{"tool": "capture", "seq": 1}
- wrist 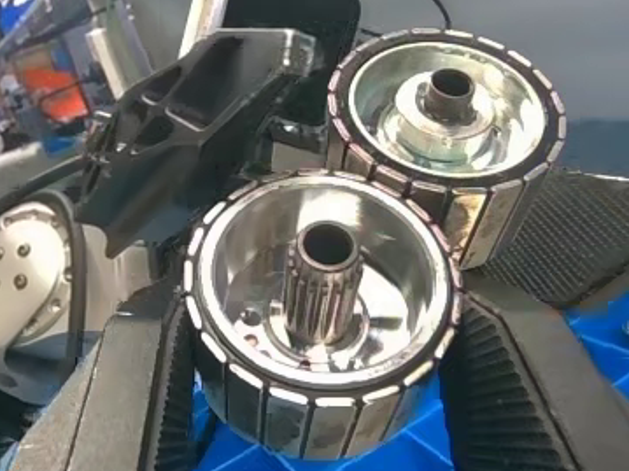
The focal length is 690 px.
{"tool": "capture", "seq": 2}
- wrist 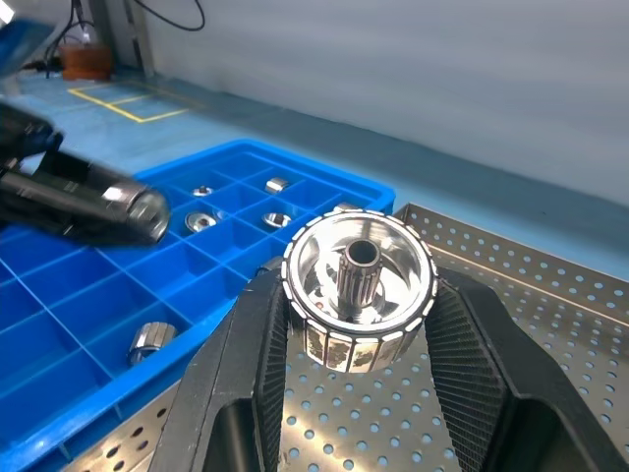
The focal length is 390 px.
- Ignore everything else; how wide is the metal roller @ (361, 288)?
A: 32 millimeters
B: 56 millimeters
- A
